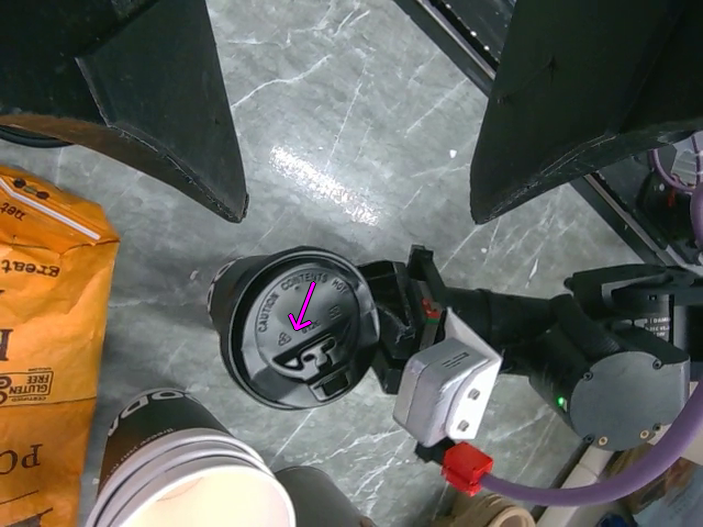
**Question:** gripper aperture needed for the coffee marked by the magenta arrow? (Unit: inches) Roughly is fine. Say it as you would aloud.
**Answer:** Three inches

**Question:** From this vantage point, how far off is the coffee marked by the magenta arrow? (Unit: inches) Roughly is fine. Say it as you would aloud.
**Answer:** Eight inches

